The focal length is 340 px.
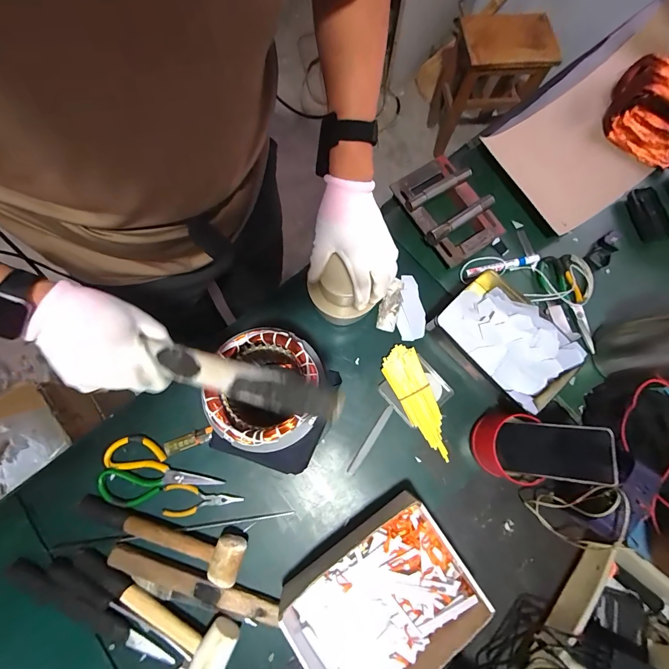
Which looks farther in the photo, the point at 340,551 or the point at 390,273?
the point at 340,551

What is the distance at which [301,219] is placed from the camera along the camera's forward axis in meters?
1.510

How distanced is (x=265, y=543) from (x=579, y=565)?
48.8cm

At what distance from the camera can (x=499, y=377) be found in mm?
569

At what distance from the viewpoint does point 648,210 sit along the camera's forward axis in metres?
0.666

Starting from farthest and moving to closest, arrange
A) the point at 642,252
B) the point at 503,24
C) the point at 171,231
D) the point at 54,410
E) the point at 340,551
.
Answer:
the point at 503,24 > the point at 54,410 > the point at 642,252 > the point at 340,551 > the point at 171,231

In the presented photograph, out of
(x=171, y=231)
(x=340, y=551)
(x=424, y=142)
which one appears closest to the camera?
(x=171, y=231)

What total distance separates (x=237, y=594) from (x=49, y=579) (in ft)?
0.895

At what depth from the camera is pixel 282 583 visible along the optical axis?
0.514m

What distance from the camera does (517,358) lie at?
1.846 ft

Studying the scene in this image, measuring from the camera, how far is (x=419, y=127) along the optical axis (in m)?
1.664

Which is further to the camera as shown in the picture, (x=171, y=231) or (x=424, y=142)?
(x=424, y=142)

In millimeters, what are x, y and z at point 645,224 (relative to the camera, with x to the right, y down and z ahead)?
(606, -215, 662)

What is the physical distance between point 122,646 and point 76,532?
17.5 centimetres

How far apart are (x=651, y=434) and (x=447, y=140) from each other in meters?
1.504

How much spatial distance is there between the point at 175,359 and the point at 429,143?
5.572ft

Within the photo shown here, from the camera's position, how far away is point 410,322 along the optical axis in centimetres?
61.6

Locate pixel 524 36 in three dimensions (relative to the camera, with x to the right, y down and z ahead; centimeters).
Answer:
(66.4, -104.0, 118.7)

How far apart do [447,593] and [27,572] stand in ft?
1.988

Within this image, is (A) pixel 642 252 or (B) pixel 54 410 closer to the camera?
(A) pixel 642 252

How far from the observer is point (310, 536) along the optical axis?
53.0 cm

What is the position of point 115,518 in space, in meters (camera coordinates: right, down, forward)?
(-0.332, 0.279, 0.516)

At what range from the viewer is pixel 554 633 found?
18.53 inches
